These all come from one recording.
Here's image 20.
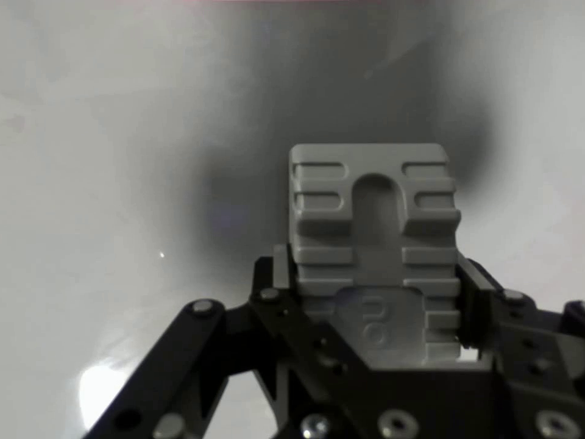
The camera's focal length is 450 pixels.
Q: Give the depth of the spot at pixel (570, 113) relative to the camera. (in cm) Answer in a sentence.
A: The camera is 20.6cm from the spot at pixel (570, 113).
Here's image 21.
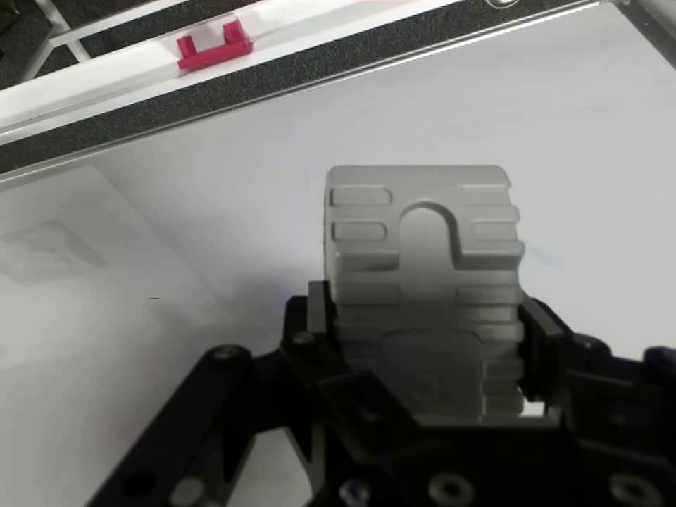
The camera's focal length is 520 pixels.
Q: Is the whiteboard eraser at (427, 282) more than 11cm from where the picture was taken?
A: yes
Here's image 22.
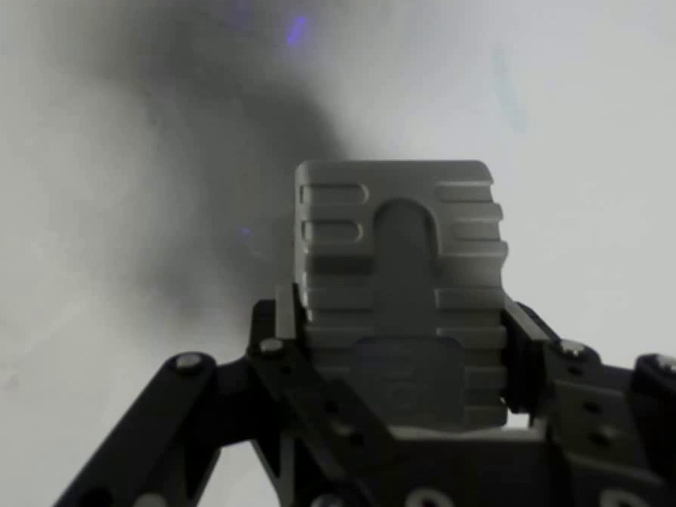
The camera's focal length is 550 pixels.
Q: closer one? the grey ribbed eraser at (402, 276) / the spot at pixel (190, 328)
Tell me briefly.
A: The grey ribbed eraser at (402, 276).
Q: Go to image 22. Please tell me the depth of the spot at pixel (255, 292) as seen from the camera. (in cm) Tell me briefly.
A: Looks like 31.3cm.
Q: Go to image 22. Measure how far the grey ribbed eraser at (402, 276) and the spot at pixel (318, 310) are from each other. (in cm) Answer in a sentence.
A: It comes to 2.5cm.
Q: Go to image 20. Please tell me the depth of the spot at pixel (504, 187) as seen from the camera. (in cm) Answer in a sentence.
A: I'd say 20.6cm.
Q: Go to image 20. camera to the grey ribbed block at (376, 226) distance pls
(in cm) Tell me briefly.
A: Roughly 14.6cm.
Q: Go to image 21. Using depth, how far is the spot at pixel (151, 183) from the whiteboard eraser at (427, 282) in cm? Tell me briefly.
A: Straight line: 68.0cm.
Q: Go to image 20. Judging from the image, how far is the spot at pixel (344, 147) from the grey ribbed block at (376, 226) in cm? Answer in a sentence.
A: It's about 2.9cm.
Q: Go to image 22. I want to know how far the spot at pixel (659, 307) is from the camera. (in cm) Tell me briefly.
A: Approximately 34.9cm.
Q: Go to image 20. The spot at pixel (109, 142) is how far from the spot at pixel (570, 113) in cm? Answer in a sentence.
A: That's roughly 20.3cm.
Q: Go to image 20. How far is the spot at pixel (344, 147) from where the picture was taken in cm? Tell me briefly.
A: Maybe 15.2cm.
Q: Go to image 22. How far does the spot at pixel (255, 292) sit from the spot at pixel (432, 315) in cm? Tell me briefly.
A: 17.8cm
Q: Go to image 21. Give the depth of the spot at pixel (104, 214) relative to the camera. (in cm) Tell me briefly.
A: Looks like 73.4cm.
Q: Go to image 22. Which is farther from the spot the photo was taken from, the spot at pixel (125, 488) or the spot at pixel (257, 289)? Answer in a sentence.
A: The more distant is the spot at pixel (257, 289).
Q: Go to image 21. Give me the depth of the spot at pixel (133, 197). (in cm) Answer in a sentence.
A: I'd estimate 73.9cm.
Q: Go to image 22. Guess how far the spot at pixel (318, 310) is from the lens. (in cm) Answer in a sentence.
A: The depth is 14.6cm.
